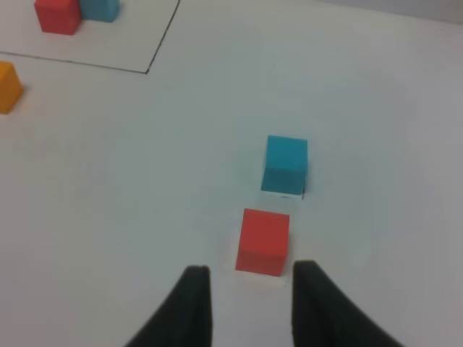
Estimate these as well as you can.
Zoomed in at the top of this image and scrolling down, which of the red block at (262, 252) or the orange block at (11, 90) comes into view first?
The orange block.
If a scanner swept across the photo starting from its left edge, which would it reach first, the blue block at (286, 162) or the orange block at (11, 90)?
The orange block.
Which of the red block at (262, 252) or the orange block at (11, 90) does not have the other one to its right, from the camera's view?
The red block.
